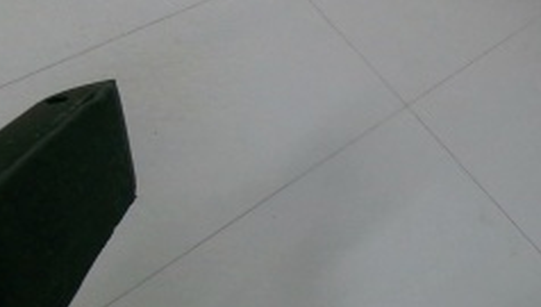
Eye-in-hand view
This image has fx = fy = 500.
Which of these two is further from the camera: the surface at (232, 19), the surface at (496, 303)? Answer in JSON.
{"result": "surface at (232, 19)"}

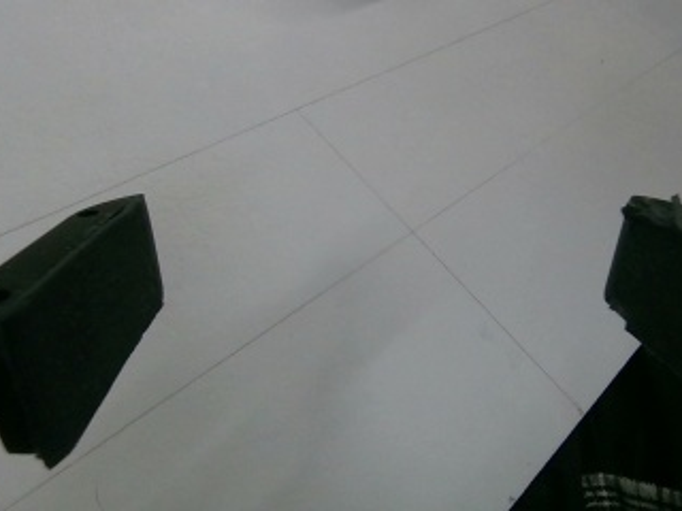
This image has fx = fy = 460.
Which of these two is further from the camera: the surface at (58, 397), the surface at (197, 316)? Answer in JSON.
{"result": "surface at (197, 316)"}

